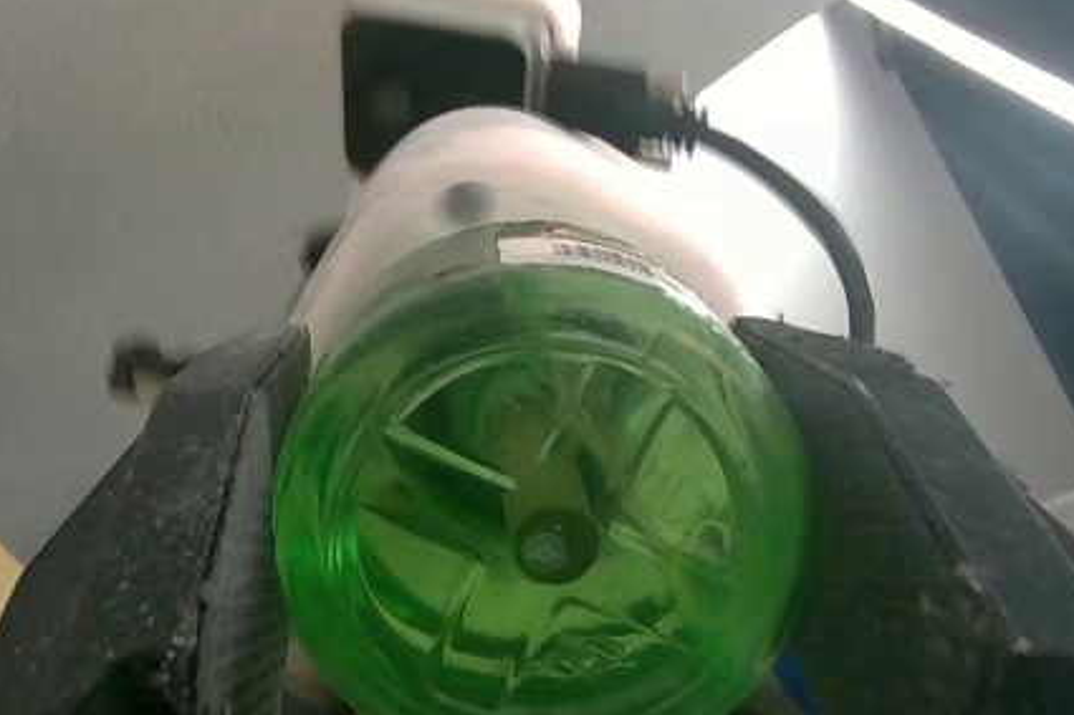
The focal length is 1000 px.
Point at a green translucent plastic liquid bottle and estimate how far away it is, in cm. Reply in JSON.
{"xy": [544, 481], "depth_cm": 8.1}
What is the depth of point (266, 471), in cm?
8.0
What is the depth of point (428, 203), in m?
0.122
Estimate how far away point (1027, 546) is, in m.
0.061
